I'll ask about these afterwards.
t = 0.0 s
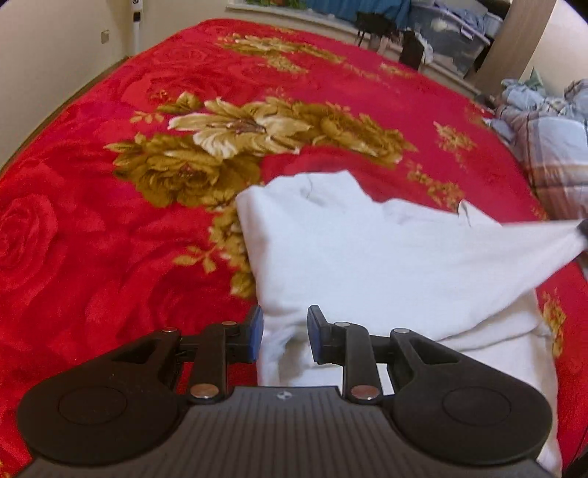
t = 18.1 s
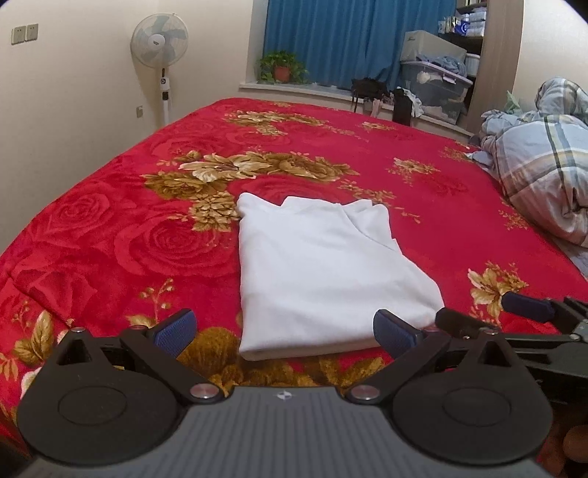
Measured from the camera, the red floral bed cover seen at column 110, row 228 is 0.393m away.
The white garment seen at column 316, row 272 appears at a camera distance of 0.307m.
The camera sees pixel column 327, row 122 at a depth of 1.174m.
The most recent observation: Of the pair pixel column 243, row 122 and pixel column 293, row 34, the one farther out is pixel column 293, row 34.
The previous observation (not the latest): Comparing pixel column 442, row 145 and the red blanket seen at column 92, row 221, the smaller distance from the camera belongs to the red blanket seen at column 92, row 221.
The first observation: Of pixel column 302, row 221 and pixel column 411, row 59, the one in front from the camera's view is pixel column 302, row 221.
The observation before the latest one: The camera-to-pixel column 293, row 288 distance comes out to 0.196m.
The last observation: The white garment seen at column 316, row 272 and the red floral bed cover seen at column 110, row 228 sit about 0.345m from each other.
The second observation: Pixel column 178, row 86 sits 1.796m from the camera.
